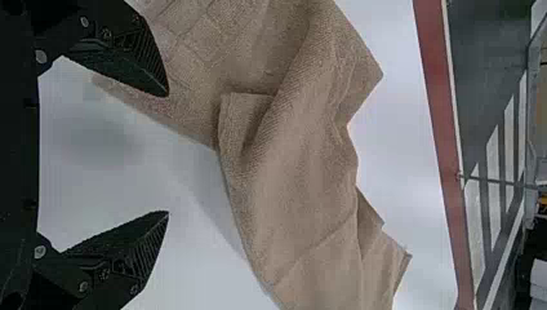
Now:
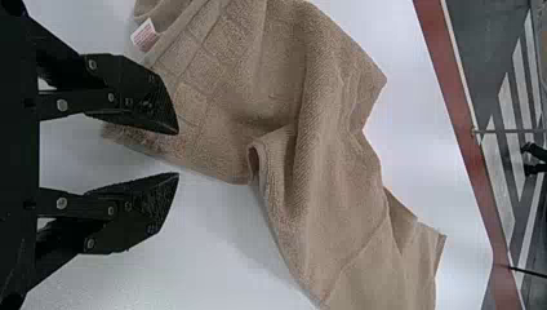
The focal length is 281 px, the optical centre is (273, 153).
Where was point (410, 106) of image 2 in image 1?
[402, 139]
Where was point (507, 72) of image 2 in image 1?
[497, 125]
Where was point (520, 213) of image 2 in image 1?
[491, 262]
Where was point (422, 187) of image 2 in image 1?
[401, 218]
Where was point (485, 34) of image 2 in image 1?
[483, 85]
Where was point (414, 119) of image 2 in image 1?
[404, 152]
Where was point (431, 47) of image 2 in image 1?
[431, 87]
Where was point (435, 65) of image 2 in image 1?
[432, 105]
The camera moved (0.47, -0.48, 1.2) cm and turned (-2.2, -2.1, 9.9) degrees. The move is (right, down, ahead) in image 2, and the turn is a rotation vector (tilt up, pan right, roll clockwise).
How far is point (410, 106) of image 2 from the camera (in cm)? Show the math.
In image 1: (402, 139)
Lens distortion: small
Without the rotation = (402, 139) rotated by (2.2, 2.1, -9.9) degrees = (410, 104)
Shift in y = 104 − 106 = -2 px, too small to triangulate
Depth by eye ≈ 45.9 cm
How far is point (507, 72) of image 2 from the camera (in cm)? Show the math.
In image 1: (497, 125)
Lens distortion: small
Without the rotation = (497, 125) rotated by (2.2, 2.1, -9.9) degrees = (507, 73)
Shift in y = 73 − 72 = 1 px, too small to triangulate
Depth by eye ≈ 394.9 cm
